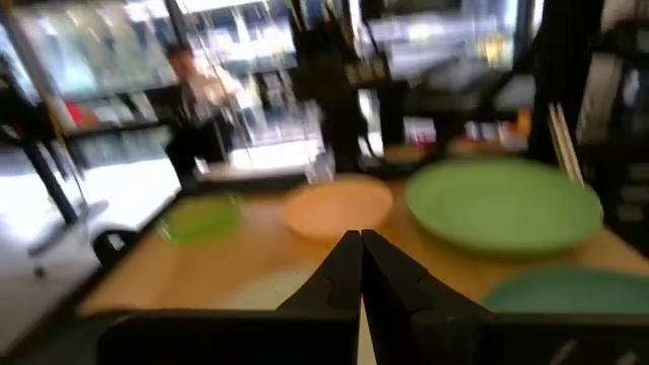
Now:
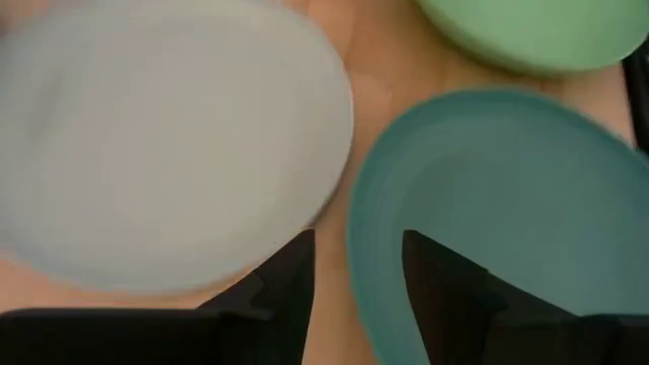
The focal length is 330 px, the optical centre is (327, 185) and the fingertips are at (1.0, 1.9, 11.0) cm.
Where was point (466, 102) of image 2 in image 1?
[511, 289]
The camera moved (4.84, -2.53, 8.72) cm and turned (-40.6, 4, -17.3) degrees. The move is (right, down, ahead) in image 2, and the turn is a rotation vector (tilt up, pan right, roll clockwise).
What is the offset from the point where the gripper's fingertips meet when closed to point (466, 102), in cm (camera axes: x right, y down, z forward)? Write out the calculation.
In image 1: (511, 289)
Lens distortion: small
Without the rotation = (511, 289) rotated by (40.6, -4, 17.3) degrees = (477, 95)
Shift in x = 477 - 466 = 11 px
Pixels from centre = 477 - 327 = 150 px
Depth = (focal length * move right - pixels from centre * move ahead) / shift = (330 * 4.84 - 150 * 8.72) / 11 = (1597.2 - 1308) / 11 = 289.2 / 11 = 26.3 cm
Right of the camera: about 11.3 cm
Down from the camera: about -6.7 cm
From the fingertips = (right, down, depth) - fingertips = (11.3, -6.7, 26.3) - (1.0, 1.9, 11.0) = (10.3, -8.6, 15.3) cm
Would the fingertips close on that exact spot? no
